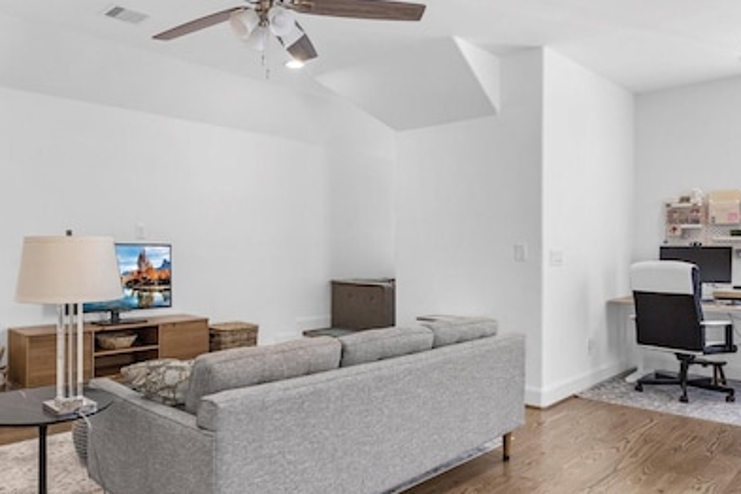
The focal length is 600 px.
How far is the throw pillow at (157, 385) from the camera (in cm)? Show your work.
Edge pixels: (121, 375), (190, 375)
Physical size: about 27.6 cm
Size in pixels = 190 - 121 = 69 px
Distance = focal length * physical size / size in pixels = 600 * 27.6 / 69 = 240.0 cm
